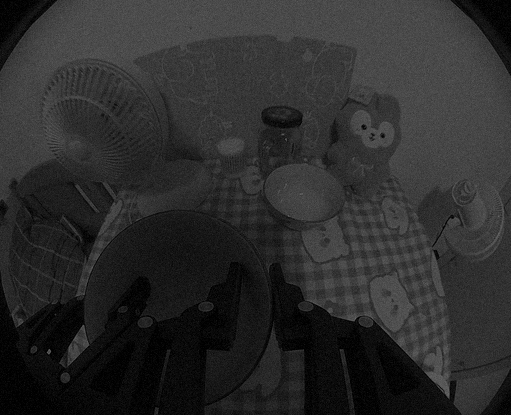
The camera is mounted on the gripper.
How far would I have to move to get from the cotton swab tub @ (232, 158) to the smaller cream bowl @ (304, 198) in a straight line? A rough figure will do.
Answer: It comes to 6 inches.
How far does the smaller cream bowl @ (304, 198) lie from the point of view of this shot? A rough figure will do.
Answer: The smaller cream bowl @ (304, 198) sits about 13 inches away.
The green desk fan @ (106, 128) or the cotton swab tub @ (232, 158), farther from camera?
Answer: The cotton swab tub, it's more distant.
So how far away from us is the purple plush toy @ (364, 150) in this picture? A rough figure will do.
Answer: Roughly 12 inches.
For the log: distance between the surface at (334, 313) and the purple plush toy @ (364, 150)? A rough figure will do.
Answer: Best guess: 11 inches.
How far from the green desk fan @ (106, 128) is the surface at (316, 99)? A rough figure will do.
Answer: Somewhere around 14 inches.
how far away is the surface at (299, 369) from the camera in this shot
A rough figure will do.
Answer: 8 inches.
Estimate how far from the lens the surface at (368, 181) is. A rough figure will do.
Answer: The depth is 13 inches.
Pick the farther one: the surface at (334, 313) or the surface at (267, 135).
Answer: It would be the surface at (267, 135).
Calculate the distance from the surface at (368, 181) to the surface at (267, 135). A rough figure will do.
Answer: 8 inches or so.
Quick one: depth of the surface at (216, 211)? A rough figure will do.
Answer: About 14 inches from the camera.
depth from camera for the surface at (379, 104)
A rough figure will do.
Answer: About 11 inches from the camera.
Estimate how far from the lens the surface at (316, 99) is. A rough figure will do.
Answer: Its depth is about 13 inches.
